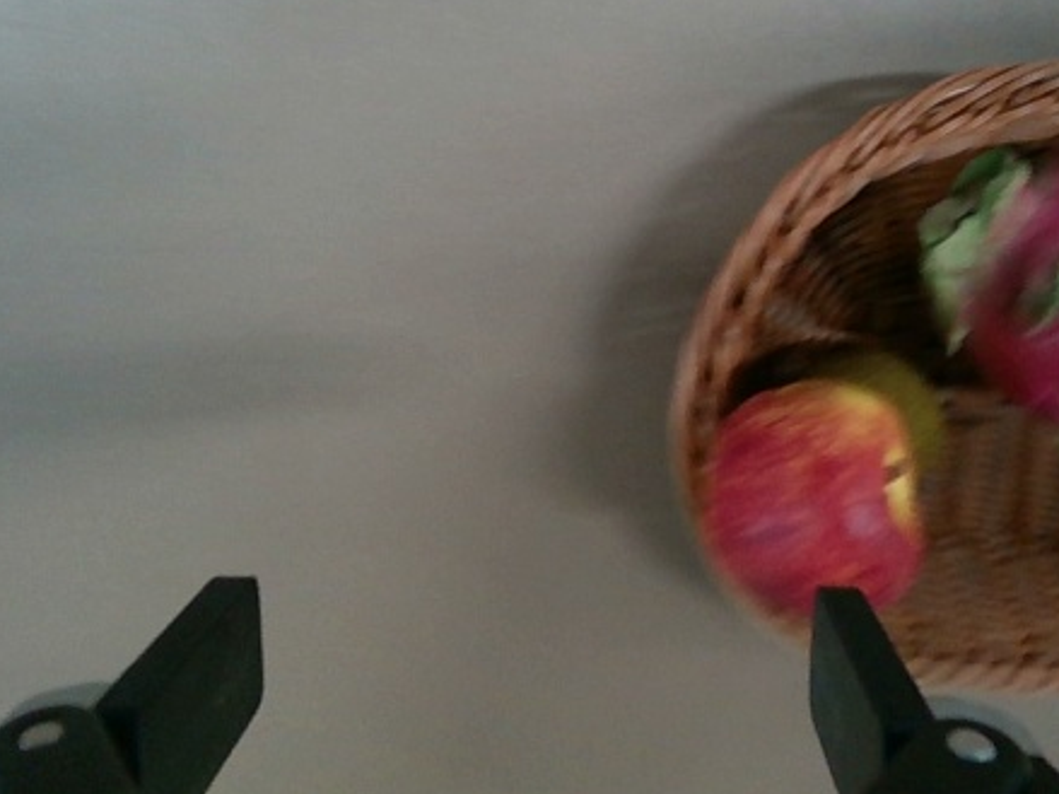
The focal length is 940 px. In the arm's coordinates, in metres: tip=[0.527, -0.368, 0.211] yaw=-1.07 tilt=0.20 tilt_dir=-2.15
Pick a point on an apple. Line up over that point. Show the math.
Apple: at (811, 469)
Where the gripper would land: (517, 302)
Gap right in the picture ≈ 0.082 m
Gap up in the picture ≈ -0.021 m
Picture right, in the arm's axes = (cos(yaw), sin(yaw)) = (cos(-1.07), sin(-1.07)) = (0.480, -0.877)
Picture up, in the arm's axes = (-sin(yaw), cos(yaw)) = (0.877, 0.480)
Move = gap right × picture right + gap up × picture up = 0.082 × (0.480, -0.877) + (-0.021) × (0.877, 0.480) = (0.021, -0.082) m
Goal = tip + move = (0.527, -0.368) + (0.021, -0.082) = (0.548, -0.450) m
Distance to move = √(0.021² + (-0.082)²) = 0.085 m
Lined up to begin with (within 0.02 m)? 0.085 ≥ 0.02, so no
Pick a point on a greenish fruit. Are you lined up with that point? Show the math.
Greenish fruit: at (843, 360)
Where the gripper would land: (517, 302)
Gap right in the picture ≈ 0.116 m
Gap up in the picture ≈ -0.013 m
Picture right, in the arm's axes = (cos(yaw), sin(yaw)) = (cos(-1.07), sin(-1.07)) = (0.480, -0.877)
Picture up, in the arm's axes = (-sin(yaw), cos(yaw)) = (0.877, 0.480)
Move = gap right × picture right + gap up × picture up = 0.116 × (0.480, -0.877) + (-0.013) × (0.877, 0.480) = (0.044, -0.108) m
Goal = tip + move = (0.527, -0.368) + (0.044, -0.108) = (0.571, -0.476) m
Distance to move = √(0.044² + (-0.108)²) = 0.117 m
Lined up (within 0.02 m)? 0.117 ≥ 0.02, so no
